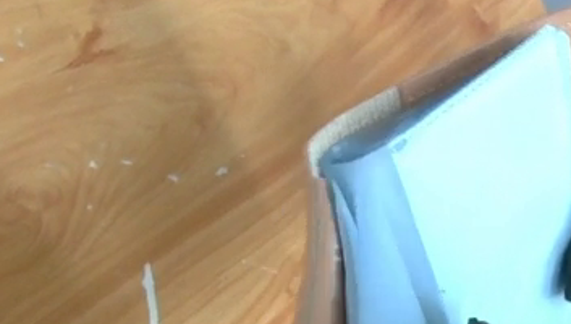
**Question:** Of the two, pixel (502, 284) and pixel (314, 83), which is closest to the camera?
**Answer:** pixel (502, 284)

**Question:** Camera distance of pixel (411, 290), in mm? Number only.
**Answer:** 114

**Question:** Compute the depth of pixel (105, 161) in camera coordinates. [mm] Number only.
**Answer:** 279

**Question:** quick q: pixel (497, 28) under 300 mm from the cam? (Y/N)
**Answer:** N

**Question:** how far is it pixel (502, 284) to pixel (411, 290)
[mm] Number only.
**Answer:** 42

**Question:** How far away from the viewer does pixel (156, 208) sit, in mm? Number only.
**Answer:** 289

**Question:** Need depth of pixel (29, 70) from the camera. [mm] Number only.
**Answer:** 268

